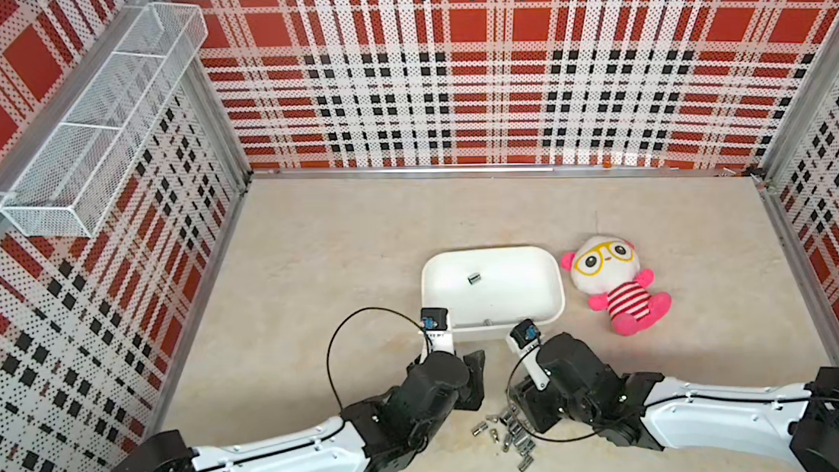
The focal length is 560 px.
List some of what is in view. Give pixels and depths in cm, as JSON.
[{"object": "white wire mesh basket", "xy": [65, 190], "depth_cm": 69.3}, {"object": "pink white plush doll", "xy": [604, 267], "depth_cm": 98.6}]
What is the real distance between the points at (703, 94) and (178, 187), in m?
1.042
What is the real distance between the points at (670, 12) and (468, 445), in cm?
81.8
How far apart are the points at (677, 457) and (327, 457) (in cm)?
55.3
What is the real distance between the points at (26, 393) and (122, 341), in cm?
18.7
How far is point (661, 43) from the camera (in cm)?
104.8
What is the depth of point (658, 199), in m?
1.203
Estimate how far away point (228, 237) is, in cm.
117.2
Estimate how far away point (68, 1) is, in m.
0.766
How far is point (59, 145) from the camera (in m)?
0.697
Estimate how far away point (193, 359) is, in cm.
96.4
